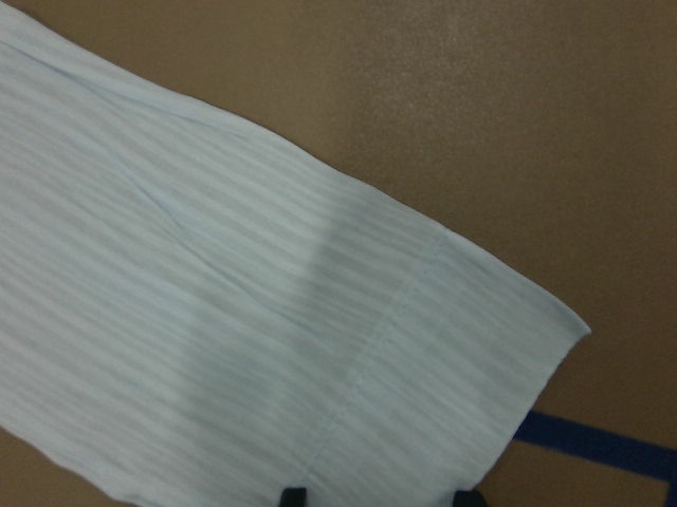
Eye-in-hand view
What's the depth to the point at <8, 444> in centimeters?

15.4 cm

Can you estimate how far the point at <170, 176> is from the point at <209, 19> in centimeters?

5.3 cm

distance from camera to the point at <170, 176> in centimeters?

15.7 cm

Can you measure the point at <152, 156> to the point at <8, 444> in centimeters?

10.2 cm

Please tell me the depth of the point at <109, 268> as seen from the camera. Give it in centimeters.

15.6 cm

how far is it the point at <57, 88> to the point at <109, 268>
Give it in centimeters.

6.2 cm

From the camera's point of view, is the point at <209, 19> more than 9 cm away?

Yes

